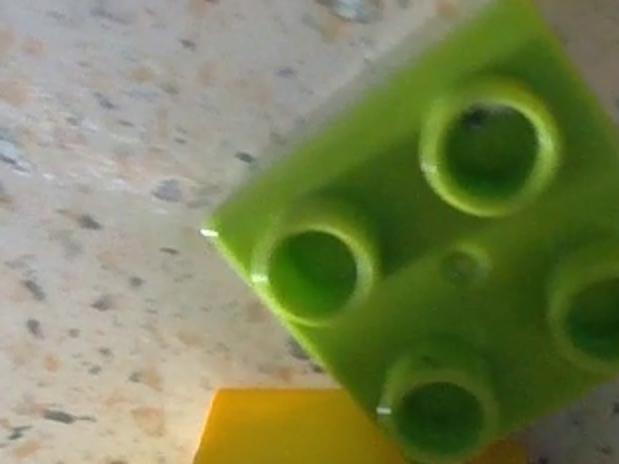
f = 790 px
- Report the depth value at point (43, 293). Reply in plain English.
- Measured from the camera, point (43, 293) is 95 mm away.
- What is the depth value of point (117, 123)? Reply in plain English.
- Along the camera's viewing axis, point (117, 123) is 85 mm out.
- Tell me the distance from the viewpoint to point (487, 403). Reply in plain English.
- The distance from the camera to point (487, 403) is 63 mm.
